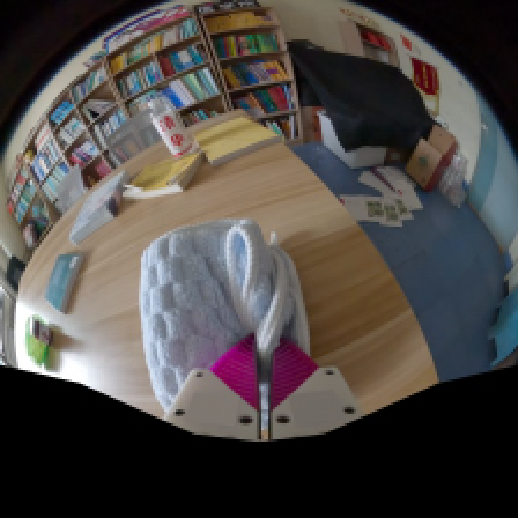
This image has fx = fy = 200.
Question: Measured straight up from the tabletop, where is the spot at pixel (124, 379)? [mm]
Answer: About 0 mm

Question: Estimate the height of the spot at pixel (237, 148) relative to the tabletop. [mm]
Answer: About 17 mm

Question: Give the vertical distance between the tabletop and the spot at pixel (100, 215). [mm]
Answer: About 33 mm

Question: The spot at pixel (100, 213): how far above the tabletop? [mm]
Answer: About 38 mm

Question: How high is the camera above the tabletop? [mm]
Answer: About 220 mm

